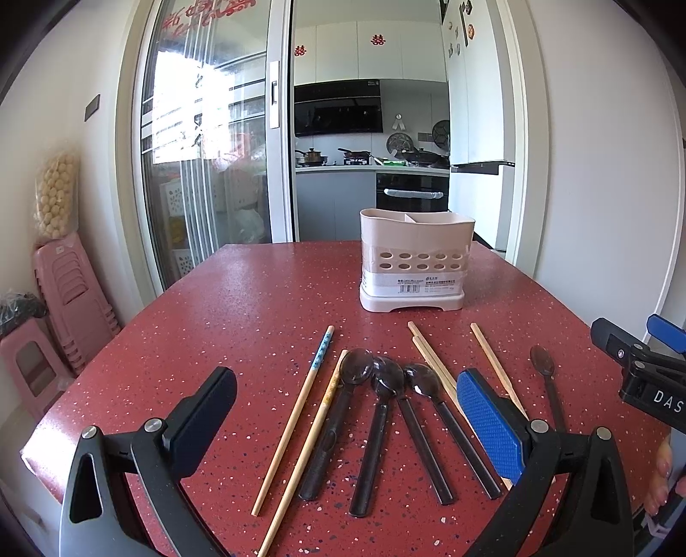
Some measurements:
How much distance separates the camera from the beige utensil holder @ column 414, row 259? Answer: I'd say 335 mm.
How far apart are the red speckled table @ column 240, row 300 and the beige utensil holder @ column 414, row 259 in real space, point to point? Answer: It's about 279 mm.
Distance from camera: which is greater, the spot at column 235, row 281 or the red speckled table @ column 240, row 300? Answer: That's the spot at column 235, row 281.
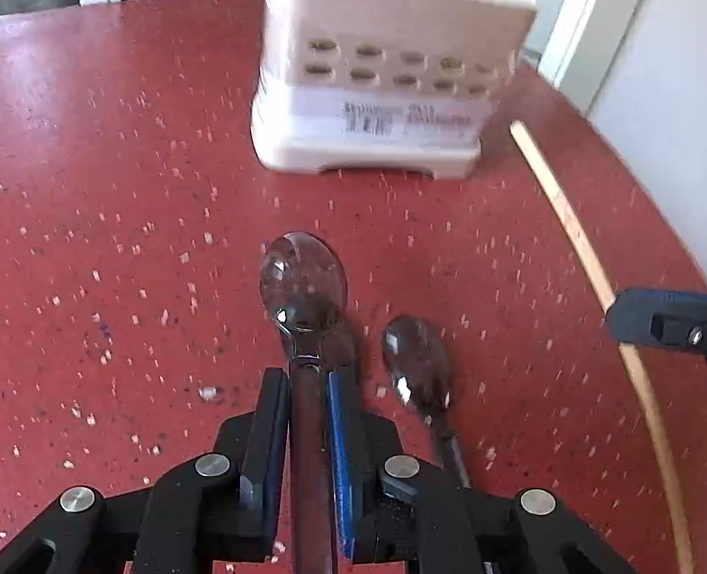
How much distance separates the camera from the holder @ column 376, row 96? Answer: I'd say 230 mm.
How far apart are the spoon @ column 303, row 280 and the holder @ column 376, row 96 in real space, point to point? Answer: It's about 141 mm.
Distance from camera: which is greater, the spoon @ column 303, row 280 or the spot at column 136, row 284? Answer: That's the spot at column 136, row 284.
